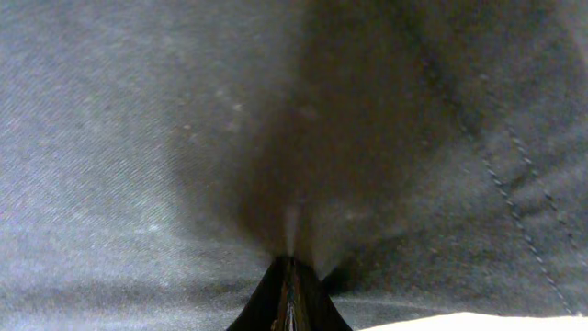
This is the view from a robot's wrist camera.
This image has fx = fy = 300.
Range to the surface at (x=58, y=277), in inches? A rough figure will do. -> 4 in
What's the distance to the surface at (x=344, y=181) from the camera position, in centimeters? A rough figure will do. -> 8 cm
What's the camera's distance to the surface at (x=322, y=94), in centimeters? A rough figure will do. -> 7 cm
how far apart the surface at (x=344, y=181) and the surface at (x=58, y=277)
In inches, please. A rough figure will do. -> 4 in
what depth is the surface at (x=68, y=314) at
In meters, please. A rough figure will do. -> 0.12 m
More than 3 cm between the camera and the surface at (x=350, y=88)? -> yes
